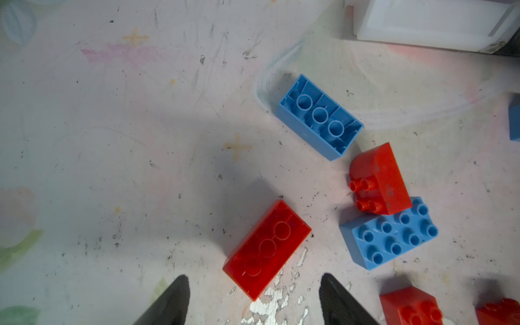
In this wrist-cam shot, is the studs-up light blue brick at (387, 233) on the left or the right side of the fingers?
Answer:
The studs-up light blue brick at (387, 233)? right.
Tell me whether the red round-topped brick at (379, 179) is left or right of the end effector.
Answer:
Confirmed: right.
Q: how far are the fingertips from the upturned light blue brick at (319, 116)? In millimeters, please.
Answer:
Around 125 mm, I'd say.
Tell me how much farther the gripper must advance to line up with the upturned red plastic brick at (267, 249). In millimeters, please.
Answer:
Approximately 33 mm.
How far must I translate sideways so my jaws align with the upturned red plastic brick at (267, 249)? In millimeters, please.
Answer:
About 10 mm to the right.
What distance is the red round-topped brick at (379, 179) from the camera at? In millimeters, please.
Answer:
That's 137 mm.
